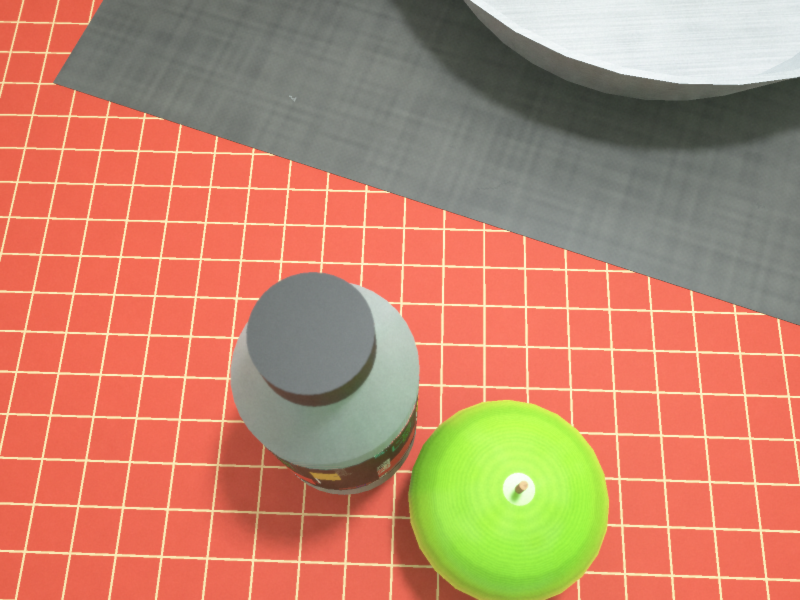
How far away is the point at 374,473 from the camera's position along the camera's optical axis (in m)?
0.24

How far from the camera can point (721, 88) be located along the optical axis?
289 mm

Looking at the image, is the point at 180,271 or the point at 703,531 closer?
the point at 703,531

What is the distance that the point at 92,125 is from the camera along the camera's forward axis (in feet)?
1.08

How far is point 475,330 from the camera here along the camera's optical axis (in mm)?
296

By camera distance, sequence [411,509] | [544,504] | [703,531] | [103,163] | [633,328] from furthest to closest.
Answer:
[103,163]
[633,328]
[703,531]
[411,509]
[544,504]

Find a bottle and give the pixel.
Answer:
[328,382]

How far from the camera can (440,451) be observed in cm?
23.3

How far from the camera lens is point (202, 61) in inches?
13.31

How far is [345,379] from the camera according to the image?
0.18m

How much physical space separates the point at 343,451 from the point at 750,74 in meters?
0.24

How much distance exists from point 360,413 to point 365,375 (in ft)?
0.04

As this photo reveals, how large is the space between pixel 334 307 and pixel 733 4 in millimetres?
259

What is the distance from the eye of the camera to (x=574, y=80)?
1.069ft

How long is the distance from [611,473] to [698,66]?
17.6 centimetres

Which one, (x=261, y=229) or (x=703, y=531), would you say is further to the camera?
(x=261, y=229)

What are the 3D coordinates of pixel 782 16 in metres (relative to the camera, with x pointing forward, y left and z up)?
(0.338, -0.165, 0.123)

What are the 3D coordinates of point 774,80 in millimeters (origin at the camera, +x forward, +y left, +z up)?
(280, -134, 79)
